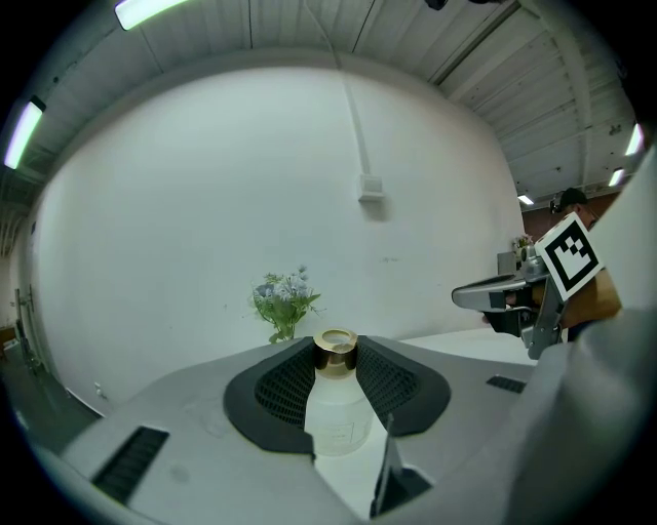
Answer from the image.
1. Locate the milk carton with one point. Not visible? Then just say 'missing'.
missing
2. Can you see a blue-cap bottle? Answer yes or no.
no
